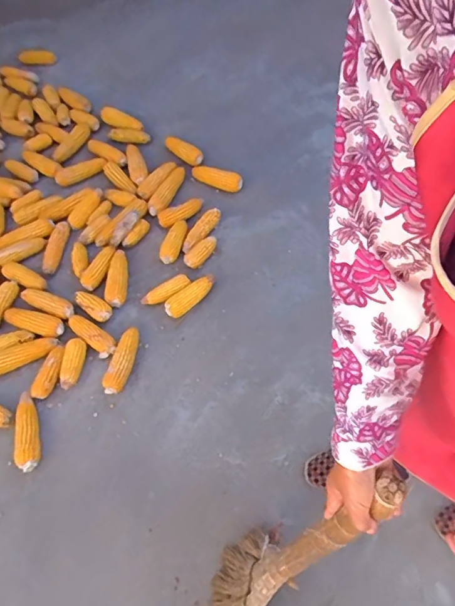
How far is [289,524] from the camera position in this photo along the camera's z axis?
1.063 m

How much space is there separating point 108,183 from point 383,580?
1.529 metres

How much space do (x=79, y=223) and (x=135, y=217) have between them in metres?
0.216

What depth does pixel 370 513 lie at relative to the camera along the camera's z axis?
47.9 centimetres

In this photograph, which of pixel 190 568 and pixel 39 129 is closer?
pixel 190 568

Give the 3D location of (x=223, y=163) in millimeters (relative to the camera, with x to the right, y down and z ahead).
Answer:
(-16, -554, 1803)

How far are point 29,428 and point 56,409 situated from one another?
0.083 meters

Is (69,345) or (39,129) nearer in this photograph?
(69,345)

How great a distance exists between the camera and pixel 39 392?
4.134 ft

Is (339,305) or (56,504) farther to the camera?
(56,504)

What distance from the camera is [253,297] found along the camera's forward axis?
4.599 ft

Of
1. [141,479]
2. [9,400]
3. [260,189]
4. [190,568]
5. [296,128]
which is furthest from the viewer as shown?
[296,128]

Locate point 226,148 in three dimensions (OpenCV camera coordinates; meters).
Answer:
(-0.004, -0.629, 1.850)

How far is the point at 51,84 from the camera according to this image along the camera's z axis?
2.338m

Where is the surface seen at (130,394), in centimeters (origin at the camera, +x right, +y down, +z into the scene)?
(-27.1, 25.6, 127.8)

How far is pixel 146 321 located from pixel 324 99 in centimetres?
134.5

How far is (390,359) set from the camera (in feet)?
1.360

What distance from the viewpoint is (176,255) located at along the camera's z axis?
150.8 centimetres

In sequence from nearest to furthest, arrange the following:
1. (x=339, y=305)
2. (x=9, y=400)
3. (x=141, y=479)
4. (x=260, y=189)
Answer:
(x=339, y=305) → (x=141, y=479) → (x=9, y=400) → (x=260, y=189)

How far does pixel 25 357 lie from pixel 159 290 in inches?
16.87

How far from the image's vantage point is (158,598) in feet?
3.311

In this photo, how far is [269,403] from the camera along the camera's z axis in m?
1.230

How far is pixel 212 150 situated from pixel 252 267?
671 mm
